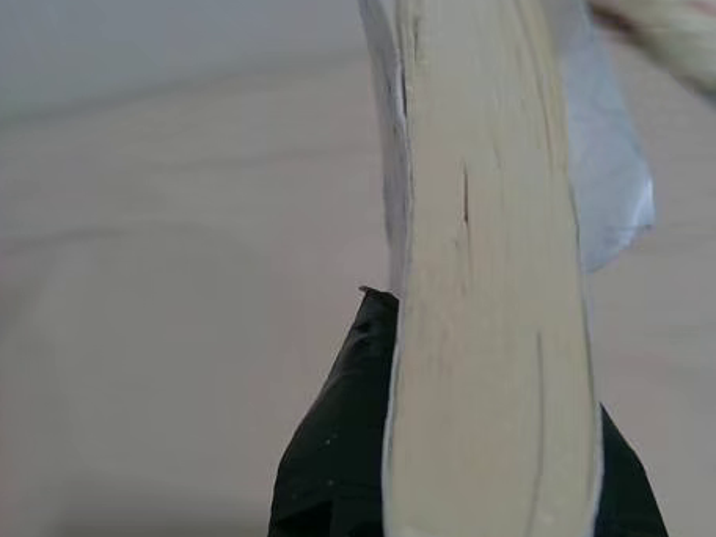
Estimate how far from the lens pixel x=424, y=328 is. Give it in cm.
7cm
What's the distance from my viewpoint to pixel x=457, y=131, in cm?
8cm
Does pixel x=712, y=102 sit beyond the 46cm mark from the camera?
yes
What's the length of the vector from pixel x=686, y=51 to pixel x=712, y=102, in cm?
8cm
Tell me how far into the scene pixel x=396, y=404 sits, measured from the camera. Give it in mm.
62mm
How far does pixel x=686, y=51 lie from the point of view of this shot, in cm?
84cm
